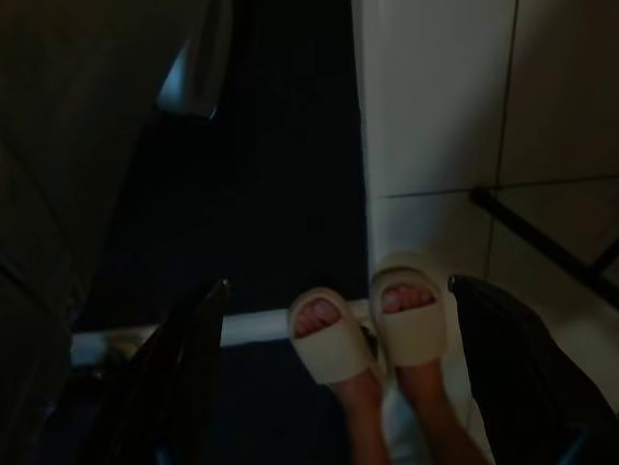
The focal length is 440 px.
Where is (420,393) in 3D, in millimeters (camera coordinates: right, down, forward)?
(163, 236, 654)

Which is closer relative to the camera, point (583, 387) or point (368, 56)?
point (583, 387)

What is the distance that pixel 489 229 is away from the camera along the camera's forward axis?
64.6 cm

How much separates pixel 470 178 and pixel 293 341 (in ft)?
1.14

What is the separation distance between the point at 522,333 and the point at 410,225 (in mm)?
565

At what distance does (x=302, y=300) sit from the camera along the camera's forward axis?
0.65 m

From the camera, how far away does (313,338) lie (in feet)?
2.13

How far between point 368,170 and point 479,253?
8.45 inches

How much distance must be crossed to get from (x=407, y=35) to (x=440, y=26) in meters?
0.04

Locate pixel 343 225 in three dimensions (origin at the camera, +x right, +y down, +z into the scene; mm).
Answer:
(49, -9, 630)

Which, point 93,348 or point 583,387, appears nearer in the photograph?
point 583,387

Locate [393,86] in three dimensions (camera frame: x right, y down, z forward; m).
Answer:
(0.107, -0.186, 0.564)

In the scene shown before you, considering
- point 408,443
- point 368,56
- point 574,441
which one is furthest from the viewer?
point 408,443

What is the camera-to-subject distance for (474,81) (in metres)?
0.57

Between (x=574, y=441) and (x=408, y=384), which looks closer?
(x=574, y=441)

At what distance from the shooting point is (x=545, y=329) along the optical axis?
8.3 cm

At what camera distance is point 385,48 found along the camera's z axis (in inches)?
21.45

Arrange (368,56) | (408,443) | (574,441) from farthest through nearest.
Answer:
(408,443) → (368,56) → (574,441)

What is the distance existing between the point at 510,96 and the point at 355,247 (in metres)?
0.29

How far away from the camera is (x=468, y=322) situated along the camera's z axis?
10.1cm

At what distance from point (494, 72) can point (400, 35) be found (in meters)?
0.14

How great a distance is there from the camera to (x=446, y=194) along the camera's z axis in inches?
24.51

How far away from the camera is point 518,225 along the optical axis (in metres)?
0.57
